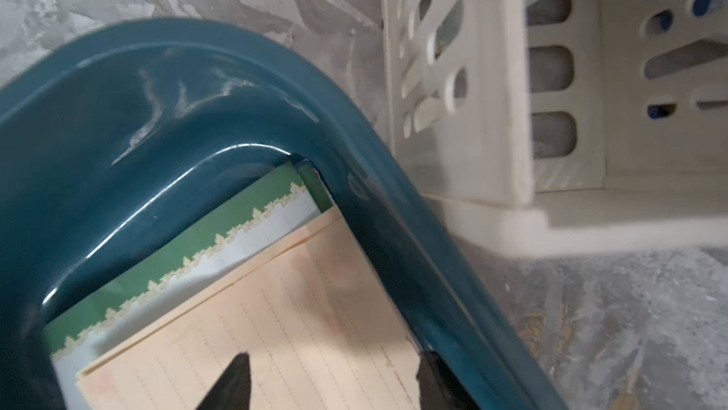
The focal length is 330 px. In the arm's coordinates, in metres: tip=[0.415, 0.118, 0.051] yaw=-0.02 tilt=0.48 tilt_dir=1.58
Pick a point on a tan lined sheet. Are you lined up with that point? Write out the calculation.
Tan lined sheet: at (301, 308)
Where the gripper would land: (342, 339)
Error right in the picture ≈ -0.015 m
Error up in the picture ≈ 0.011 m
Picture right, in the arm's axes = (cos(yaw), sin(yaw)) = (cos(-0.02), sin(-0.02)) = (1.000, -0.020)
Picture up, in the arm's axes = (-sin(yaw), cos(yaw)) = (0.020, 1.000)
Move = error right · picture right + error up · picture up = -0.015 · (1.000, -0.020) + 0.011 · (0.020, 1.000) = (-0.015, 0.011) m
Target = tip + move = (0.415, 0.118) + (-0.015, 0.011) = (0.400, 0.129) m
Distance to move = √((-0.015)² + 0.011²) = 0.019 m
Lined up (within 0.02 m)? 0.019 < 0.02, so yes
